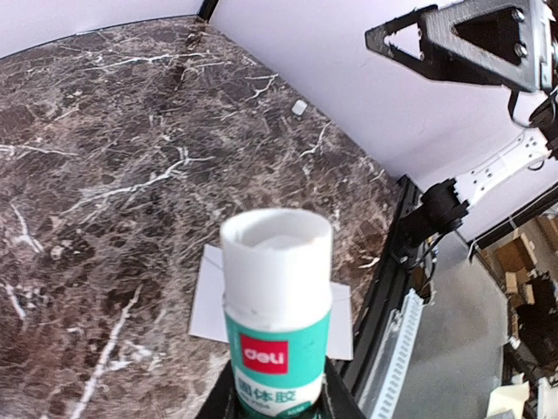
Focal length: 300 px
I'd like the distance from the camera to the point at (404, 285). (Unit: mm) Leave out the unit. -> 491
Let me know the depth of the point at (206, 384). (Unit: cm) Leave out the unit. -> 26.2
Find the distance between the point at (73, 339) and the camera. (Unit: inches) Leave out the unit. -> 8.7
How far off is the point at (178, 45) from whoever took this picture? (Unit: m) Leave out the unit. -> 0.551
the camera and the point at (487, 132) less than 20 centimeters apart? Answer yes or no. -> no
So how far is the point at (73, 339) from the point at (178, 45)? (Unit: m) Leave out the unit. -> 0.576
